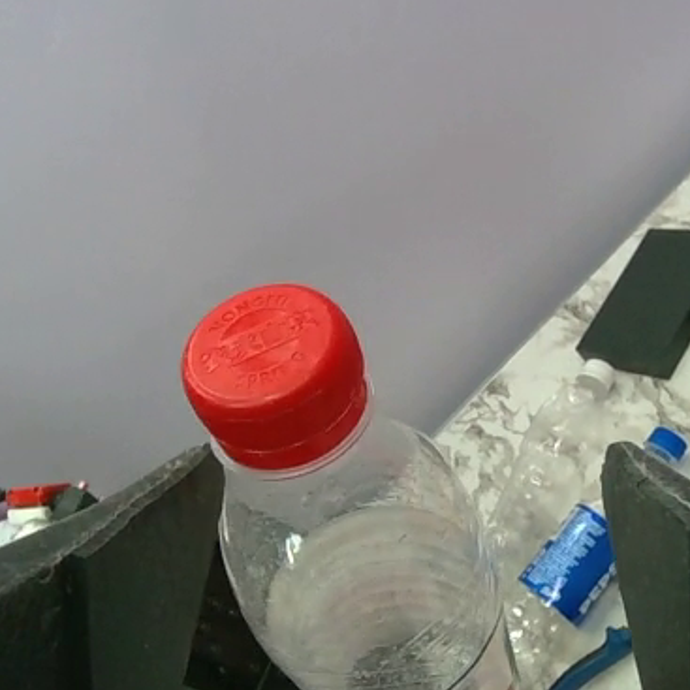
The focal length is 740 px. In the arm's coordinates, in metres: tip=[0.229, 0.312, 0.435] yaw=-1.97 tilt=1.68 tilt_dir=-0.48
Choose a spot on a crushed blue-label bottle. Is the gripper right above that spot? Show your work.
Crushed blue-label bottle: at (572, 570)
Spot straight below the gripper: (413, 461)
Error right in the image ≈ -0.123 m, after correcting for the viewing angle (in raw pixels, the point is right of the landing spot)
Error up in the image ≈ 0.209 m, after correcting for the viewing angle (in raw pixels, the point is below the landing spot)
Image right, in the arm's axes = (cos(yaw), sin(yaw)) = (cos(-1.97), sin(-1.97)) = (-0.389, -0.921)
Image up, in the arm's axes = (-sin(yaw), cos(yaw)) = (0.921, -0.389)
Move = error right * image right + error up * image up = -0.123 * (-0.389, -0.921) + 0.209 * (0.921, -0.389) = (0.240, 0.032) m
New position = tip + move = (0.229, 0.312) + (0.240, 0.032) = (0.469, 0.344) m
Length of the move = sqrt(0.240^2 + 0.032^2) = 0.242 m
Lined up (within 0.02 m)? 0.242 >= 0.02, so no
